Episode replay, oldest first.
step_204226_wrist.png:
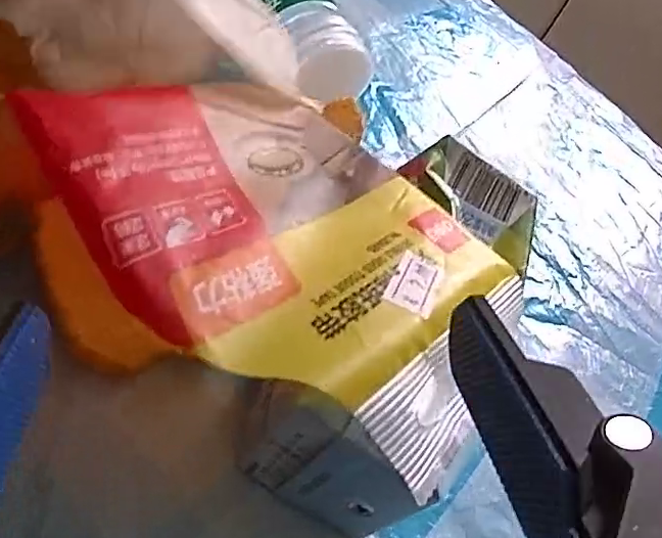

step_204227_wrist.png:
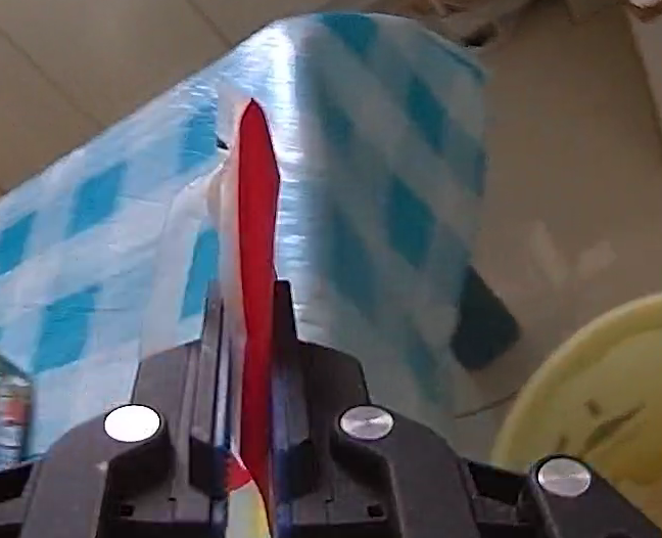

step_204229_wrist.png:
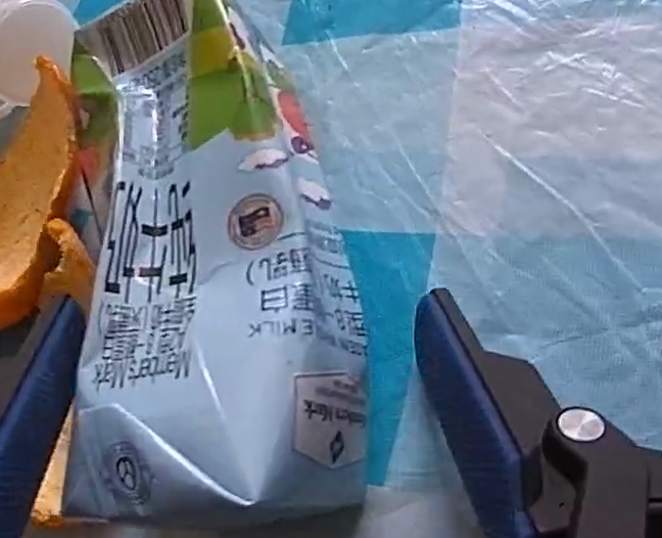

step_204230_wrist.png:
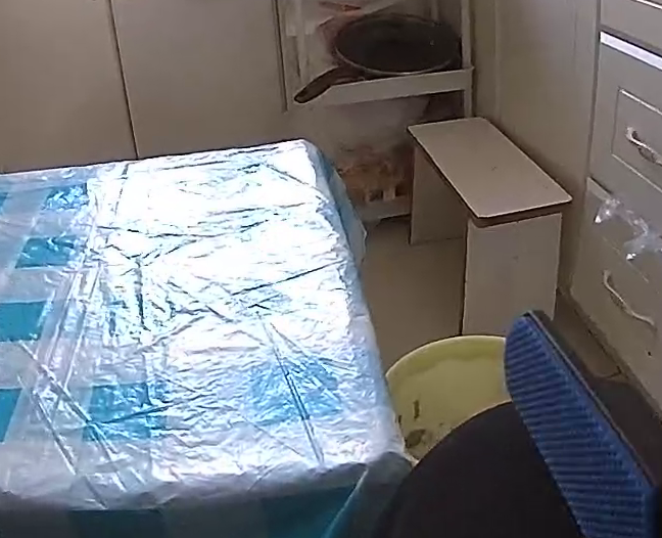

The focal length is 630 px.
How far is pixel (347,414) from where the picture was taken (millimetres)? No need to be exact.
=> 380 millimetres.
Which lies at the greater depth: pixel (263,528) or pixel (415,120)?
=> Pixel (415,120).
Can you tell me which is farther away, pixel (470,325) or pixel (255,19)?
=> Pixel (255,19).
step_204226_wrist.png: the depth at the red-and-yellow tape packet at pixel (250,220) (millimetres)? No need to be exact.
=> 148 millimetres.
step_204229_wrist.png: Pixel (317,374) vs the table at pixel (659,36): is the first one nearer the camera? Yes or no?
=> Yes.
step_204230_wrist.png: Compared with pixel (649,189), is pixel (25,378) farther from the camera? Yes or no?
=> No.
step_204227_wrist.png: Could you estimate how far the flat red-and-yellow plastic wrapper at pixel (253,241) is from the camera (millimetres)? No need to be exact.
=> 98 millimetres.
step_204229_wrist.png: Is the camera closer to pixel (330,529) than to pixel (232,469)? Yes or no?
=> No.
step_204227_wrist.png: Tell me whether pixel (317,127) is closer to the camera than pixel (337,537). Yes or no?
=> No.
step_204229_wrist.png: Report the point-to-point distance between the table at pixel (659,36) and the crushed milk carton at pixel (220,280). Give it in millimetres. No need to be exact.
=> 114 millimetres.
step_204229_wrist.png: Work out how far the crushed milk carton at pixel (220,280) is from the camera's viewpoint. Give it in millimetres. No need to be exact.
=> 104 millimetres.
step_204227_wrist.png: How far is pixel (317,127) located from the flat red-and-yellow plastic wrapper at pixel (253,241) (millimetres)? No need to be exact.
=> 254 millimetres.
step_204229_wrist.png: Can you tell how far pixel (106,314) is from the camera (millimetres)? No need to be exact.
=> 109 millimetres.
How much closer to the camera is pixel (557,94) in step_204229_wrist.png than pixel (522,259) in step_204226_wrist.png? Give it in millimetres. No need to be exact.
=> 67 millimetres.
